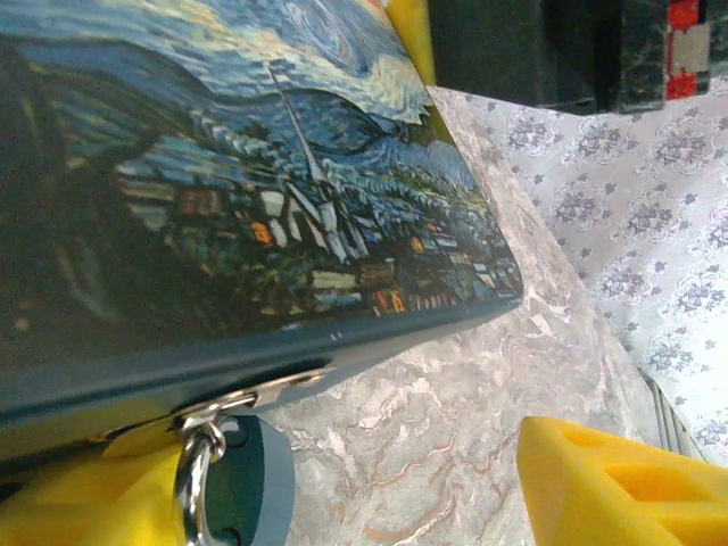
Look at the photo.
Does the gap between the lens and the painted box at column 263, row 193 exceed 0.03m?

yes

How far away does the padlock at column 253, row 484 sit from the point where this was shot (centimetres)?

8.6cm

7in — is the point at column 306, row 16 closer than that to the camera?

yes

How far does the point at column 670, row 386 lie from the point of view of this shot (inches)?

23.1in

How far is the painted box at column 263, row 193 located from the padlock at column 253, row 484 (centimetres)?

6.0cm

